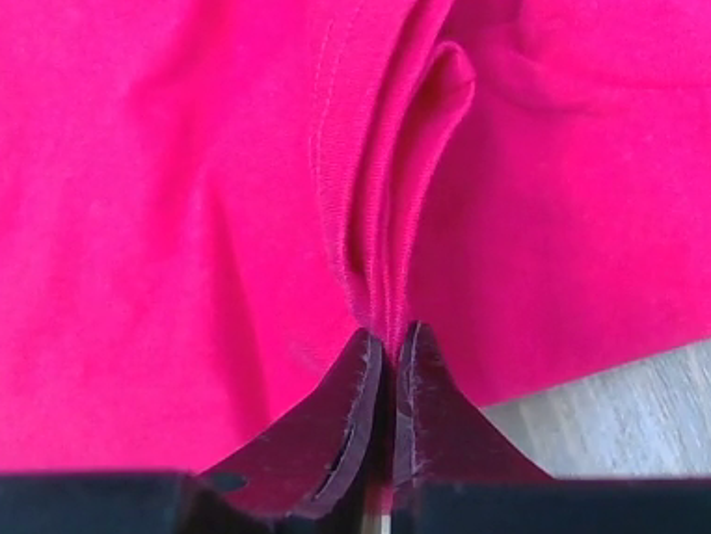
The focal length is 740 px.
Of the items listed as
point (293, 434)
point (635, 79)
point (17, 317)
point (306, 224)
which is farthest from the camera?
point (17, 317)

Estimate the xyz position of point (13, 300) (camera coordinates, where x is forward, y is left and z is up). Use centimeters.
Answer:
(22.0, 9.7, -0.9)

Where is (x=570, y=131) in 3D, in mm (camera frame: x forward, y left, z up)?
(181, -54, 34)

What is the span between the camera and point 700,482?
1.28 inches

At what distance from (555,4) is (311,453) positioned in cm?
13.4

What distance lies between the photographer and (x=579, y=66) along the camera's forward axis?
17.6cm

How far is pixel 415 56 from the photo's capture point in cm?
14.5

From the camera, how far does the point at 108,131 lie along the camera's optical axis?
20.7 cm

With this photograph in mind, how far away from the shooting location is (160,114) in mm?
204

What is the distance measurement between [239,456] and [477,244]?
11.7cm

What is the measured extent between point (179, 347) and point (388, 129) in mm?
98

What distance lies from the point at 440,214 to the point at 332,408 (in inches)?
3.88

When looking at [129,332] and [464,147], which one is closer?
[464,147]

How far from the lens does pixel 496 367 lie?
0.193m

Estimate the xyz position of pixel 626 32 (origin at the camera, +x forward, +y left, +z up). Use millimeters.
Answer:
(173, -66, 57)

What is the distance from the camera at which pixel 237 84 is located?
200mm

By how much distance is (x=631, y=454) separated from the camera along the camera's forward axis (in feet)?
0.651

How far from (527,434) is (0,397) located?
0.154 meters

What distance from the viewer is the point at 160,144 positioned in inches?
8.07

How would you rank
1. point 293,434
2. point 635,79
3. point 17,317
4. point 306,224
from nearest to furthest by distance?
point 293,434 < point 635,79 < point 306,224 < point 17,317

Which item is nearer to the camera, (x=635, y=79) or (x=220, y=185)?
(x=635, y=79)

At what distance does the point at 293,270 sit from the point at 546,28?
9.1 centimetres

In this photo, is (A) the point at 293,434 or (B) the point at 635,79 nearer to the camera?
(A) the point at 293,434
